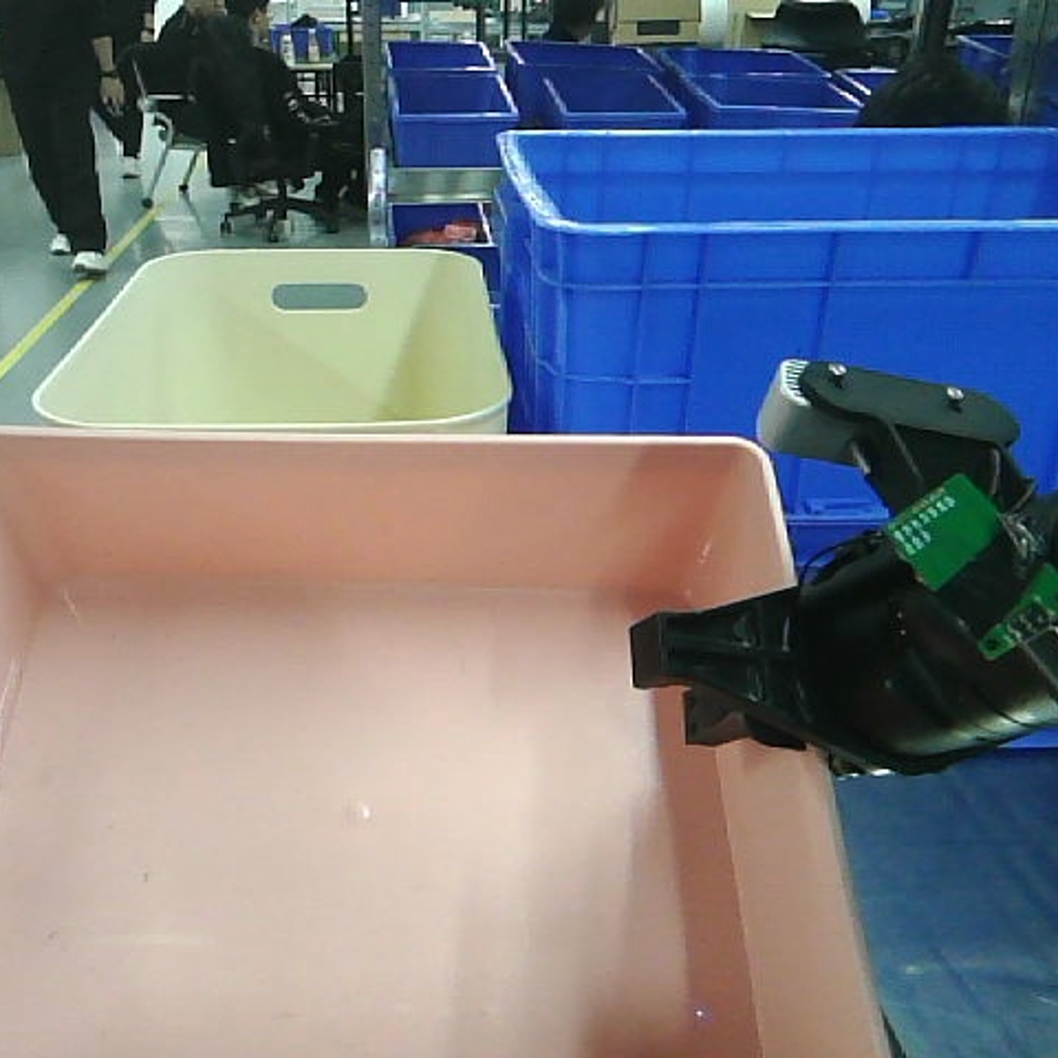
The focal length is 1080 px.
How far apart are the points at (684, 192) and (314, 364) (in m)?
0.32
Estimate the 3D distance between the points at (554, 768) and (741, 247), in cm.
27.2
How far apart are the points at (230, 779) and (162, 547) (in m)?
0.11
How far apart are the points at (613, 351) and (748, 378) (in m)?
0.07
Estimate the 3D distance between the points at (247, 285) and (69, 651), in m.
0.45
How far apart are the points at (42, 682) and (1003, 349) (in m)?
0.50
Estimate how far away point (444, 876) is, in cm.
42.4
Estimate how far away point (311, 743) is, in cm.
45.7
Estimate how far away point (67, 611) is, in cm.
49.6
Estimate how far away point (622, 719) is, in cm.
46.5
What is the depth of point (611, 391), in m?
0.56
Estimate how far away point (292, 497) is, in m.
0.46
